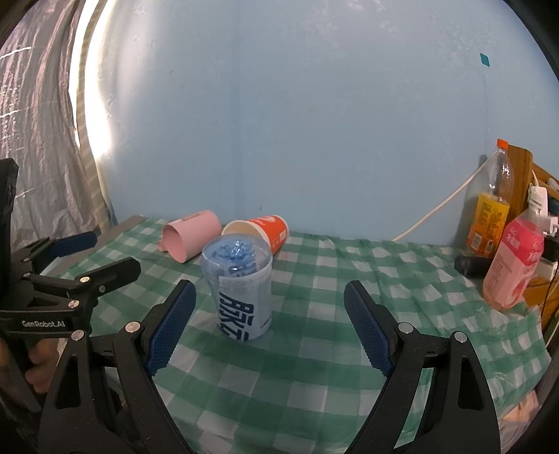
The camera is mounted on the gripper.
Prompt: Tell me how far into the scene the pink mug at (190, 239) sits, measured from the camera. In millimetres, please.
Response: About 342 mm

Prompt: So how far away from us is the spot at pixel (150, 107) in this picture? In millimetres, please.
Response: About 423 mm

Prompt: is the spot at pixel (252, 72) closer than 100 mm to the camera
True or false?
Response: False

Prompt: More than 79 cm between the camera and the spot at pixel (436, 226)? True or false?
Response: False

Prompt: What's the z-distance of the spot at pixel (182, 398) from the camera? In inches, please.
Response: About 5.7 in

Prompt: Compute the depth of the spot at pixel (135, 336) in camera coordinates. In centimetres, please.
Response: About 6.3 cm

